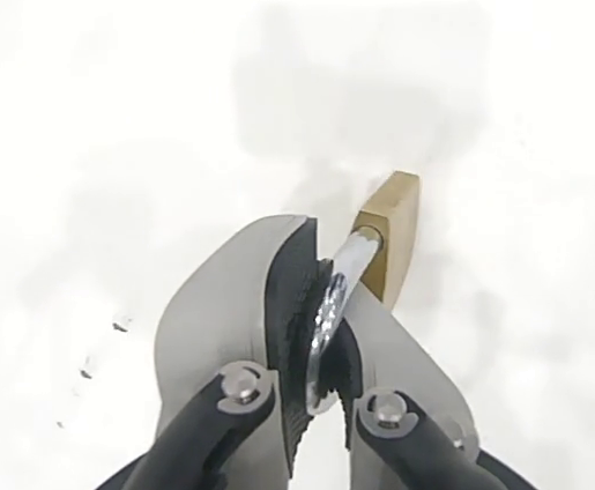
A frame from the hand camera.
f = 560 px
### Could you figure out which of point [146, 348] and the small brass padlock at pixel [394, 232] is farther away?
Point [146, 348]

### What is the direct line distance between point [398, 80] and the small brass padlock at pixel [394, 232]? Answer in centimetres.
~4.4 cm

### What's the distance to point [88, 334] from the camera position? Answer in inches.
~7.5 in

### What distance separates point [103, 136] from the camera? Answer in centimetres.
~16.8 cm

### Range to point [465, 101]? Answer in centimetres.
~15.3 cm

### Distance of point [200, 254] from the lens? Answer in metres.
~0.177 m

